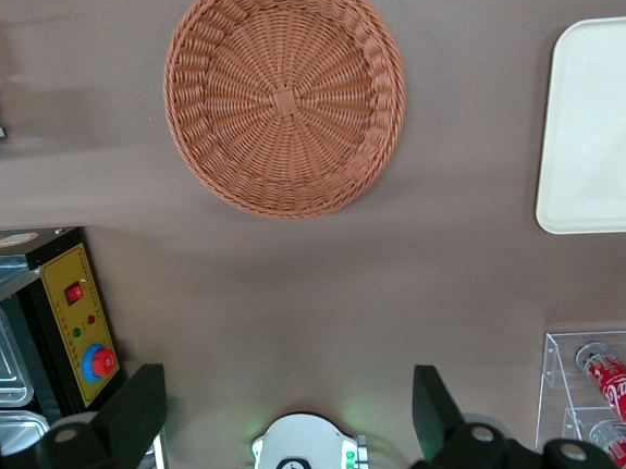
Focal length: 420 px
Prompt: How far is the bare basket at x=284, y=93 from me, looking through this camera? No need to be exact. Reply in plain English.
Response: Approximately 546 millimetres.

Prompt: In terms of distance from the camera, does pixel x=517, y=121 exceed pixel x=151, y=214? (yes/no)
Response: No

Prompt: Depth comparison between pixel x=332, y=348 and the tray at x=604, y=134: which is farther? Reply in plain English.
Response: It would be pixel x=332, y=348.

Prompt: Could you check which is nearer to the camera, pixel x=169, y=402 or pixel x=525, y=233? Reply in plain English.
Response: Pixel x=525, y=233 is in front.

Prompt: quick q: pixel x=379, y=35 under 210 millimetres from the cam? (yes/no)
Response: No

